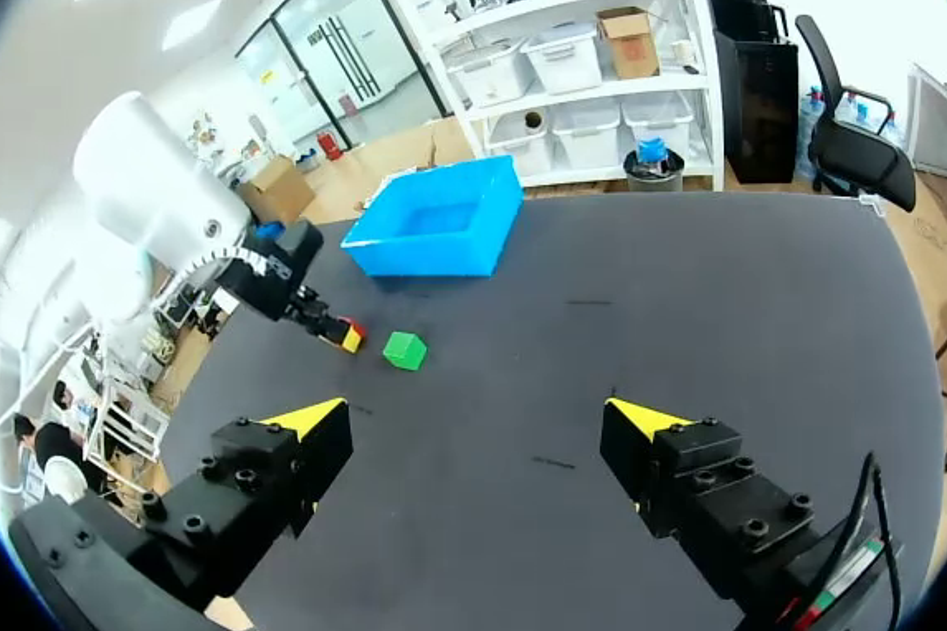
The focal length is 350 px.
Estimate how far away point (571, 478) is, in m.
0.233
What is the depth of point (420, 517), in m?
0.247
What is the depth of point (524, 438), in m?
0.270
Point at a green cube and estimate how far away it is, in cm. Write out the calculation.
Position in the image: (405, 349)
Edges: (387, 343), (425, 359)
Size in the image = √((425 − 387)² + (359 − 343)²) = 41 px
True size ≈ 4.4 cm
Depth = focal length × true size / size in the image = 350 × 4.4 / 41 = 37.6 cm
